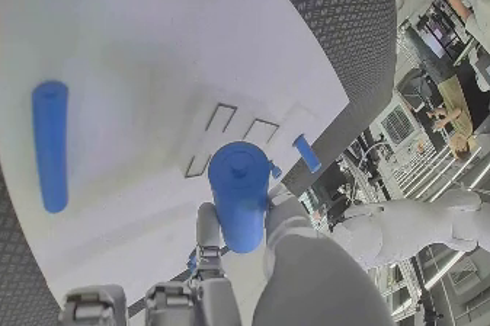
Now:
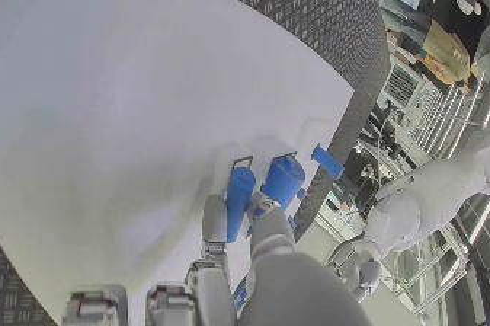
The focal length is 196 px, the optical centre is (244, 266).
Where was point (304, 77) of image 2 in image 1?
[303, 62]
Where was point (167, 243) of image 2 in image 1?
[137, 161]
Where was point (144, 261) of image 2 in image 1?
[111, 169]
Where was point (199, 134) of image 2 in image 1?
[193, 65]
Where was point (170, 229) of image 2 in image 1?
[144, 146]
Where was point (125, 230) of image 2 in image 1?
[102, 127]
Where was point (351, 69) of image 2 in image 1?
[351, 79]
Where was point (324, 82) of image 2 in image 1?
[322, 77]
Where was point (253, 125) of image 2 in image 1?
[244, 82]
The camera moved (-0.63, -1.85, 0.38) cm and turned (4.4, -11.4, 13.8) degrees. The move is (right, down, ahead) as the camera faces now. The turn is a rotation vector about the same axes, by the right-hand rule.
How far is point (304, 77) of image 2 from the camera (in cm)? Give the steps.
Match in image 1: (303, 62)
Lens distortion: too large to triangulate
Depth: about 12.7 cm
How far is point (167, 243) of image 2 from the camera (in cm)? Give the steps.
Match in image 1: (137, 161)
Lens distortion: too large to triangulate
Depth: about 12.1 cm
